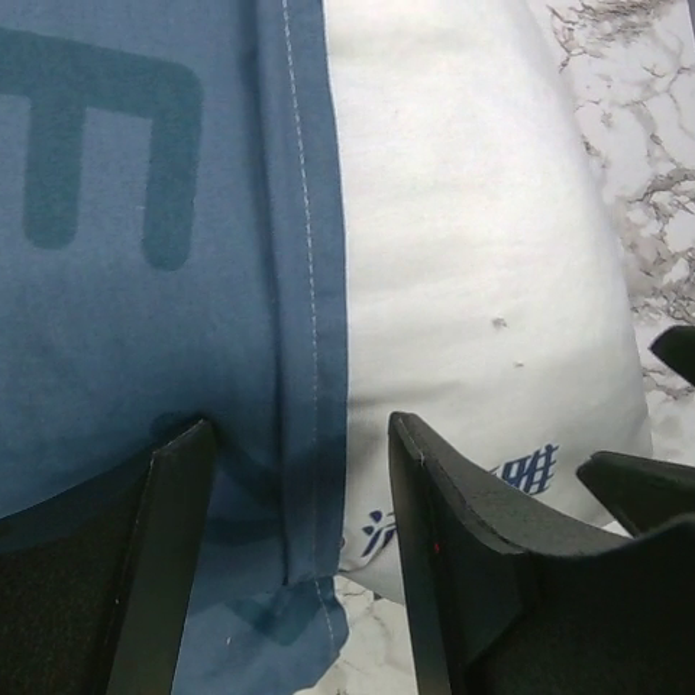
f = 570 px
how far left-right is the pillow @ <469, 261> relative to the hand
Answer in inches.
1.9 right
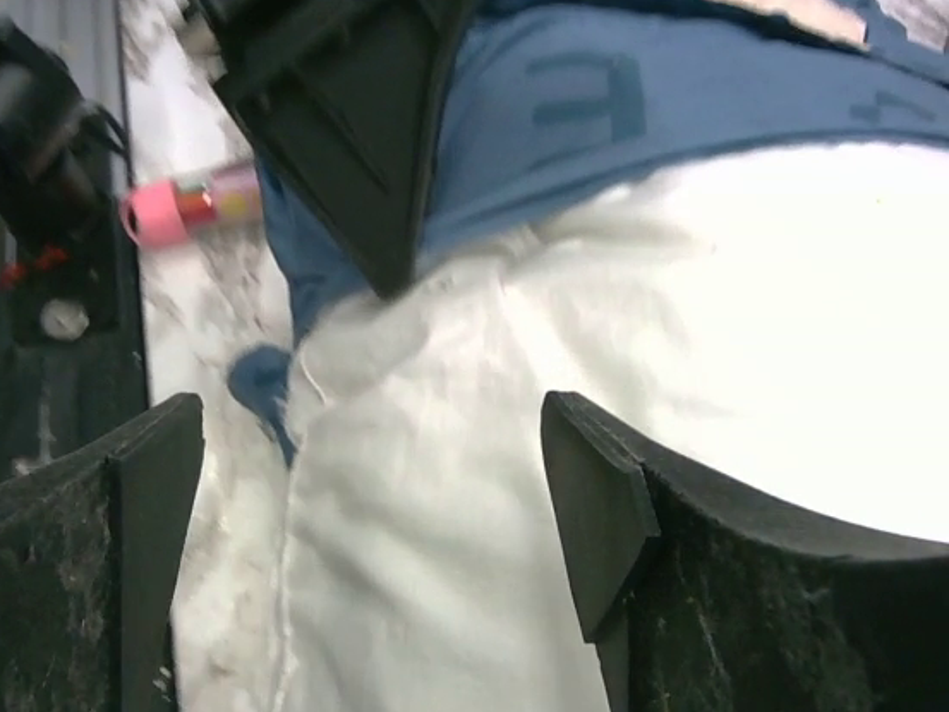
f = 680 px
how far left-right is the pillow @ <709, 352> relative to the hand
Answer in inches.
3.7 right
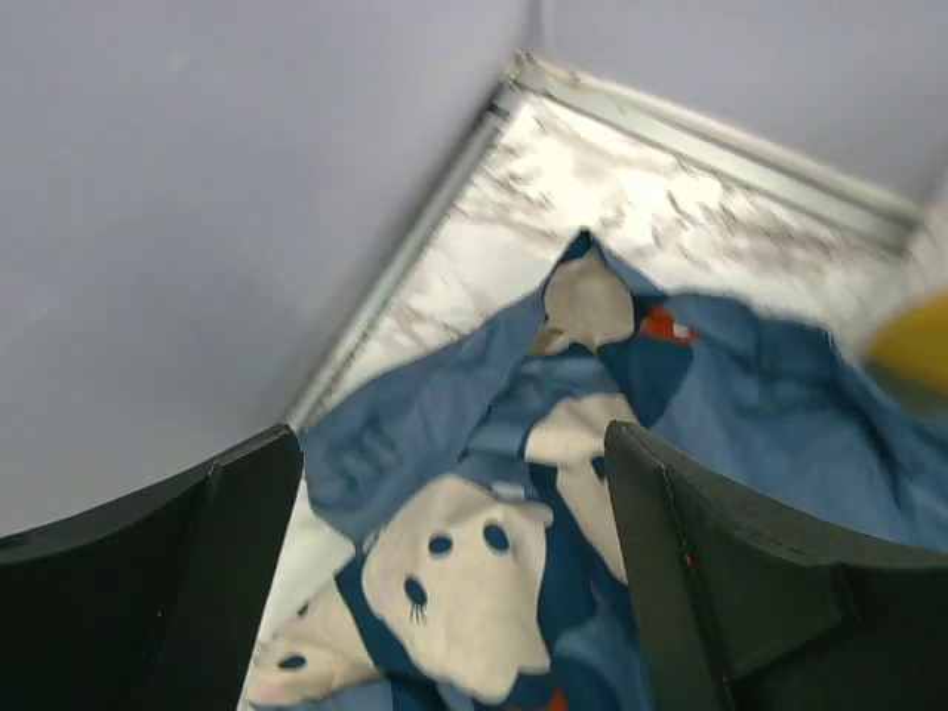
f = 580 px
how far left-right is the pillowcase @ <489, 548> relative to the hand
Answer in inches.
0.5 right
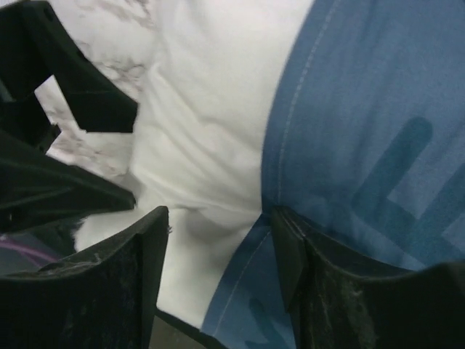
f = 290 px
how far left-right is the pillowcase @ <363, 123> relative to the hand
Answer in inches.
2.3 right
